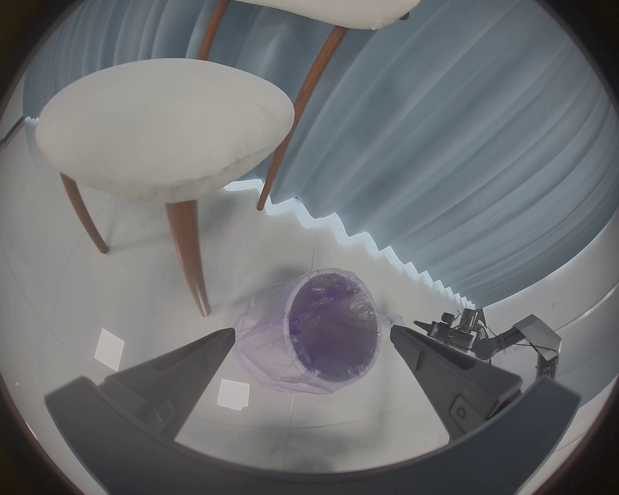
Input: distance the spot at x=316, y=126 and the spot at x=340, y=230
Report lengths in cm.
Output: 53.5cm.
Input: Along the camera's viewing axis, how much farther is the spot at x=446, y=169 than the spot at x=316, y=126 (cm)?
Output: 7.8cm.
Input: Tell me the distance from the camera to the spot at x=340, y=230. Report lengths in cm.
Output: 86.8cm.
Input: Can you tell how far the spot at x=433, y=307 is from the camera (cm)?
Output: 94.2cm.
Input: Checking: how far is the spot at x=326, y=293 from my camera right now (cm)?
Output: 41.6cm.
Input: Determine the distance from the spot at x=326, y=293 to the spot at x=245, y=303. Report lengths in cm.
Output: 26.0cm.
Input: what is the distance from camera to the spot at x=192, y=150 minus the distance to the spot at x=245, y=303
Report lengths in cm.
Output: -40.0cm.
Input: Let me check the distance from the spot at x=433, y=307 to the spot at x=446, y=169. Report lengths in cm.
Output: 89.4cm.
